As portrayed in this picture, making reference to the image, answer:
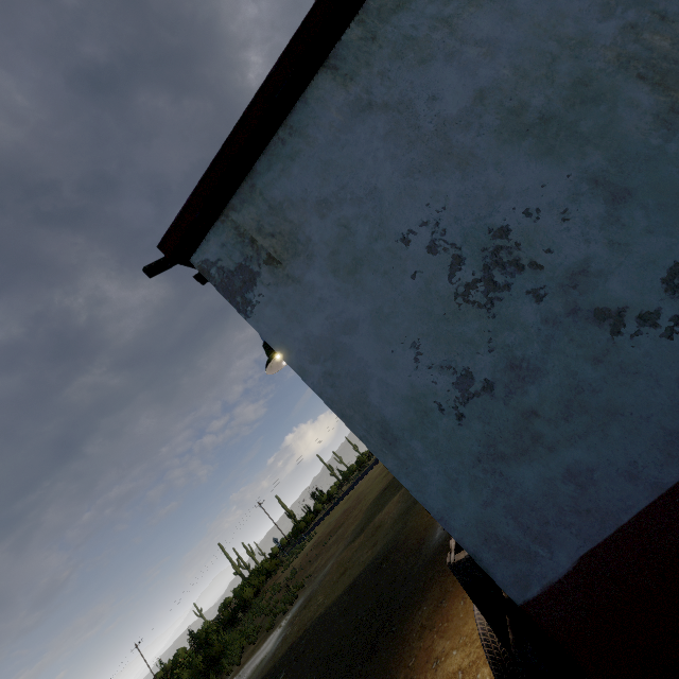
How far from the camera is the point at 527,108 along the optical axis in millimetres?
1920

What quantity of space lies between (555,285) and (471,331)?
494mm

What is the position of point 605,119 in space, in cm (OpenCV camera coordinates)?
(141, -116, 180)

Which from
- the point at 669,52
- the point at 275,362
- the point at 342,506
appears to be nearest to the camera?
the point at 669,52

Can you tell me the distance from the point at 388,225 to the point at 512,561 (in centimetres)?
211

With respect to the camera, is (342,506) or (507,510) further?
(342,506)

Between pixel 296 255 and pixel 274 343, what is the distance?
646mm

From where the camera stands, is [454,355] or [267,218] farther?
[267,218]

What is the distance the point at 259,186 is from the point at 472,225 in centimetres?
154

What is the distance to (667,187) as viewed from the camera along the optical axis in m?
1.70

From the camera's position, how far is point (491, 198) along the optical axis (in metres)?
1.98

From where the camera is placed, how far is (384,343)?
2.18 m

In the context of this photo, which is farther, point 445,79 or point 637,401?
point 445,79

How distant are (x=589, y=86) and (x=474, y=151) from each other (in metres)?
0.62

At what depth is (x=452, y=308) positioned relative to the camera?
80.3 inches

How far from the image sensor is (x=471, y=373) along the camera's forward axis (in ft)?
6.56

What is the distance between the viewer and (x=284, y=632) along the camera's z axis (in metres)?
12.3

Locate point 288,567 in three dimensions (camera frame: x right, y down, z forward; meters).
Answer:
(-4.36, 19.26, 28.73)

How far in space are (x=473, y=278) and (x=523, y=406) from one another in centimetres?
78

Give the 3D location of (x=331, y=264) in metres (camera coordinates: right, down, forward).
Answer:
(-0.05, -0.51, 2.31)

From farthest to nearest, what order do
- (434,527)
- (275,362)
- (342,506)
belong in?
(342,506)
(434,527)
(275,362)

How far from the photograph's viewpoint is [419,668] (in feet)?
12.8

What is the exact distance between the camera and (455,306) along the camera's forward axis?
2.03 m
